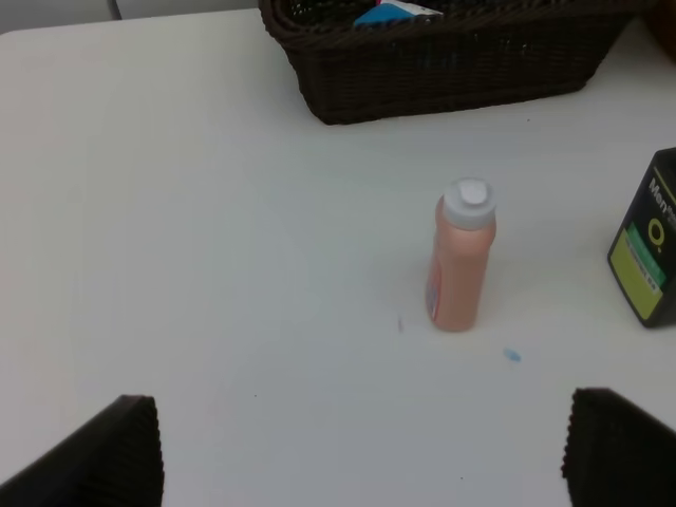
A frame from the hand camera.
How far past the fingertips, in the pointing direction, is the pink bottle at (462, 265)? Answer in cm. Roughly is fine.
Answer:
23cm
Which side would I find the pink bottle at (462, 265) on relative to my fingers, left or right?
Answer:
Right
